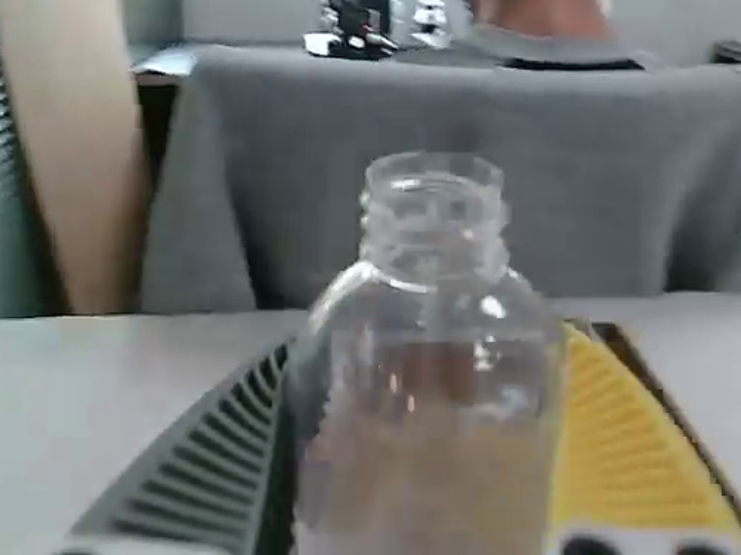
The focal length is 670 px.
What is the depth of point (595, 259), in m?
0.490
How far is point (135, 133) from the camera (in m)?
1.175
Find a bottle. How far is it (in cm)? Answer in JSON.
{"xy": [426, 363], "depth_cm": 9.0}
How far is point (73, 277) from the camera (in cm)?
97.7
